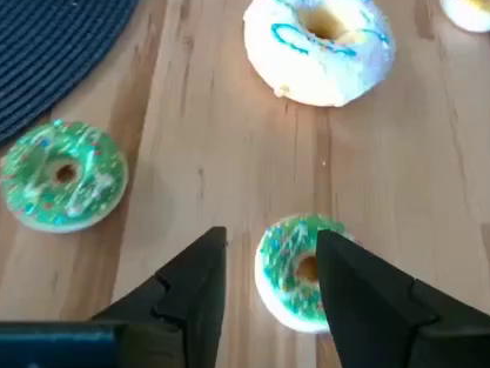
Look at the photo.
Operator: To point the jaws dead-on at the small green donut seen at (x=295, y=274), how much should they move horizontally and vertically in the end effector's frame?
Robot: 11 mm right, 34 mm down
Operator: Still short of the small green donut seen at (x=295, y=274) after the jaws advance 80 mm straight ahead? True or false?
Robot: False
